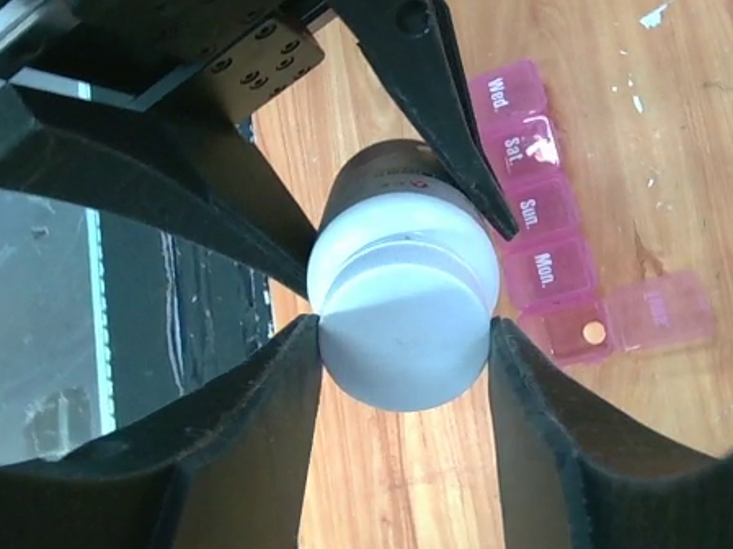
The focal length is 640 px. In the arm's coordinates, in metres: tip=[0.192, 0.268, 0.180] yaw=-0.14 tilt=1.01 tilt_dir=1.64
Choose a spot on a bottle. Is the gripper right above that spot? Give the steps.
Bottle: at (402, 270)
Spot straight below the gripper: (405, 334)
Error right in the picture ≈ 0.006 m
Error up in the picture ≈ 0.014 m
Picture right, in the arm's axes = (cos(yaw), sin(yaw)) = (cos(-0.14), sin(-0.14)) = (0.990, -0.140)
Picture up, in the arm's axes = (-sin(yaw), cos(yaw)) = (0.140, 0.990)
Move = error right * picture right + error up * picture up = 0.006 * (0.990, -0.140) + 0.014 * (0.140, 0.990) = (0.008, 0.013) m
Target = tip + move = (0.192, 0.268) + (0.008, 0.013) = (0.200, 0.281) m
Length of the move = sqrt(0.008^2 + 0.013^2) = 0.015 m
Lined up (within 0.02 m)? 0.015 < 0.02, so yes
